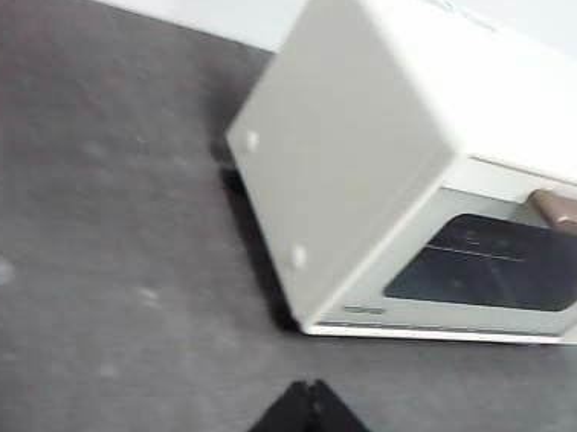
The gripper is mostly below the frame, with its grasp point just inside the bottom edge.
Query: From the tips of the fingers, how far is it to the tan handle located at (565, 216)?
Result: 33.9 centimeters from the fingertips.
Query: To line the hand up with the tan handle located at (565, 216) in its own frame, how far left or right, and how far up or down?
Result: Move the gripper 15.5 centimeters right and 4.9 centimeters down.
